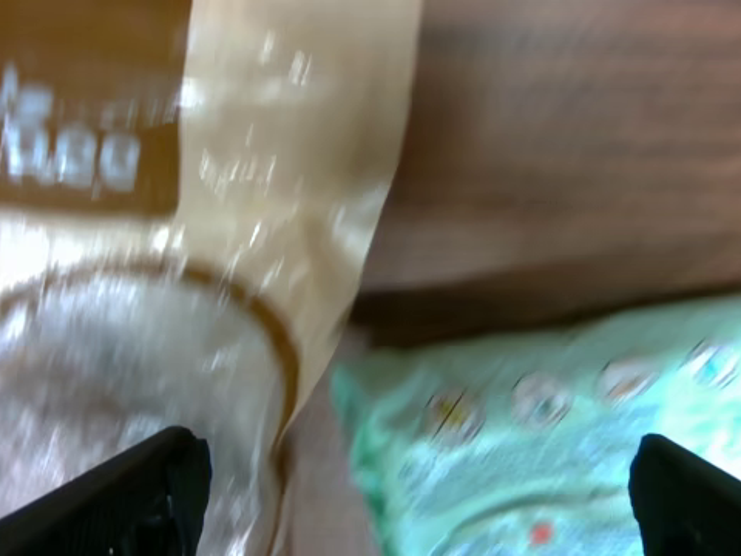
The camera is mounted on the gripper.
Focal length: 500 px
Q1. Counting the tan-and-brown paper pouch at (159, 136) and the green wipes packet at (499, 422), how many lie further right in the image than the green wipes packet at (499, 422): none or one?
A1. None

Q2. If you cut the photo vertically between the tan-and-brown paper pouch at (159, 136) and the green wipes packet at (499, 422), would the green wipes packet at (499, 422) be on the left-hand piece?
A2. No

